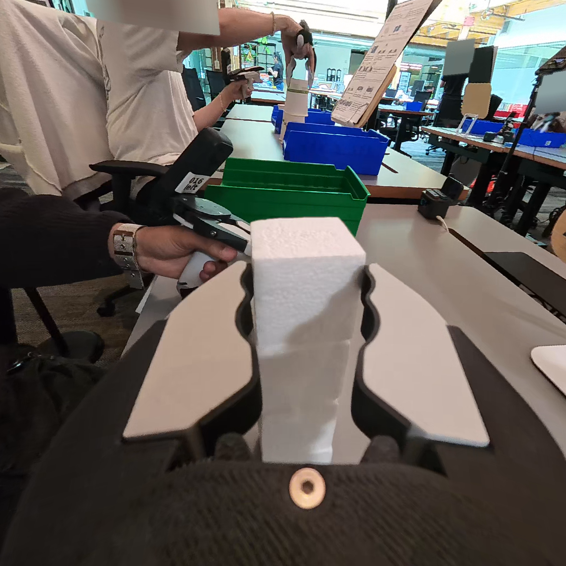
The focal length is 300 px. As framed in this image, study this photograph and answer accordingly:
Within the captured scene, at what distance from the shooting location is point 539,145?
2.06 m

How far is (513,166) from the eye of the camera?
1.87 metres

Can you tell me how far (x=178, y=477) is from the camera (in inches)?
2.11

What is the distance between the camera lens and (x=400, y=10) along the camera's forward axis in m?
1.07

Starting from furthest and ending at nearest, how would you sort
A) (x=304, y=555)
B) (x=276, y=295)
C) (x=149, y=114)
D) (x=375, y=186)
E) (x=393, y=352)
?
(x=149, y=114), (x=375, y=186), (x=276, y=295), (x=393, y=352), (x=304, y=555)

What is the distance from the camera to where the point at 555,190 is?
336.4 centimetres

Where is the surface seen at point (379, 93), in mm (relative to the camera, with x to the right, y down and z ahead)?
(346, -670, 1018)

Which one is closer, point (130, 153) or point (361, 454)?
point (361, 454)

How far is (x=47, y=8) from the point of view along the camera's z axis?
940 mm

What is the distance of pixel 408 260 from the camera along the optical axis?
53.2 cm

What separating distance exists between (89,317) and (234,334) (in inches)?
62.99

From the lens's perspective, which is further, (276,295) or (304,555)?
(276,295)

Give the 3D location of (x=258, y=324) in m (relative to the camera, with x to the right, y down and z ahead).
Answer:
(-0.010, 0.019, 0.138)

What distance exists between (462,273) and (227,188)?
1.419ft

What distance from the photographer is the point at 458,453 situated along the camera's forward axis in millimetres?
57

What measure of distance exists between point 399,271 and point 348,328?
0.40 metres

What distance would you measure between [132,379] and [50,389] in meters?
0.36
